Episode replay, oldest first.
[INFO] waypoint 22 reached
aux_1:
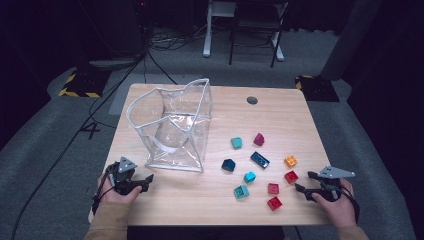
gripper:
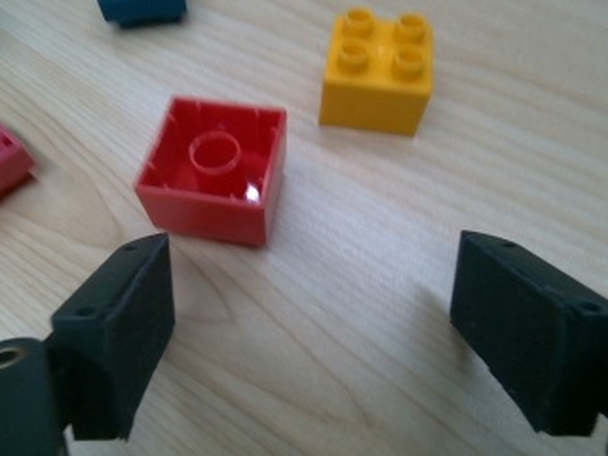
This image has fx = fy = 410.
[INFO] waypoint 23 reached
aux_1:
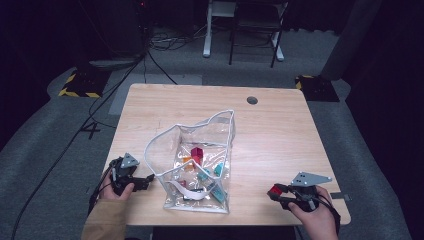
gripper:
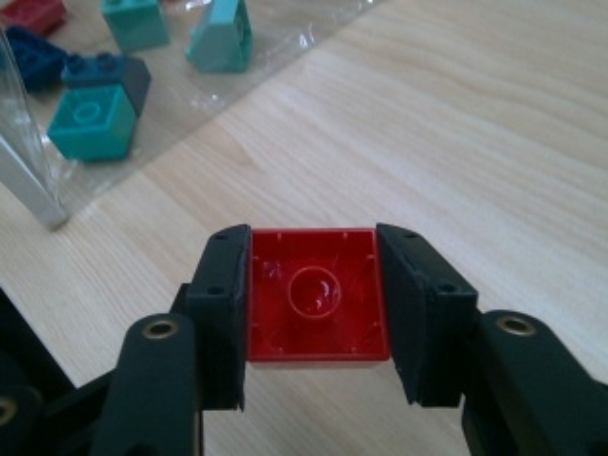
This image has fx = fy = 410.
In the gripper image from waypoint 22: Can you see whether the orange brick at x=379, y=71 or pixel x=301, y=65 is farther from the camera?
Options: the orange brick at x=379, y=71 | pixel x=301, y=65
pixel x=301, y=65
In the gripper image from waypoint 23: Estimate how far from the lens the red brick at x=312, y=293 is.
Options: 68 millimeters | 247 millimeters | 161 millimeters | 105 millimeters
105 millimeters
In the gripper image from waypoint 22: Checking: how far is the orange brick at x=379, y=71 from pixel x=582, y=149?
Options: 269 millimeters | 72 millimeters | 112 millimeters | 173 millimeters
72 millimeters
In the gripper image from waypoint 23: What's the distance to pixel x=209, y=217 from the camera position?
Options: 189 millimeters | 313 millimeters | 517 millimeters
189 millimeters
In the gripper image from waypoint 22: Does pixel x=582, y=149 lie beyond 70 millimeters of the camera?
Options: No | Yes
Yes
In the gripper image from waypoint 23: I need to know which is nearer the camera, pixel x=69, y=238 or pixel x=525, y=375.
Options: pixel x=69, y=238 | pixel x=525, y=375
pixel x=525, y=375
